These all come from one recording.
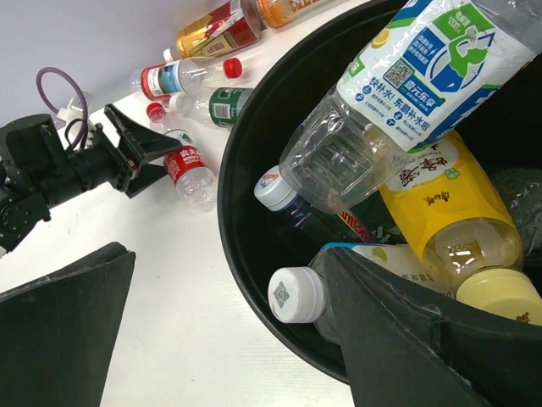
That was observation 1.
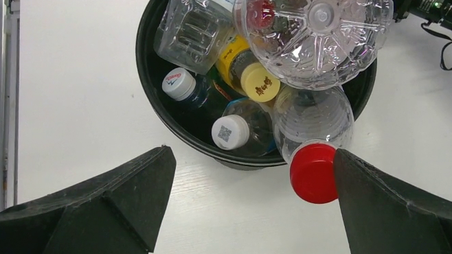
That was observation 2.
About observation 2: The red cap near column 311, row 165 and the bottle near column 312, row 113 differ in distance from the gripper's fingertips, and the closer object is the red cap.
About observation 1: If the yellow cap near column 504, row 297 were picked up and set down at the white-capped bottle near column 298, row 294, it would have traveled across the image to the left.
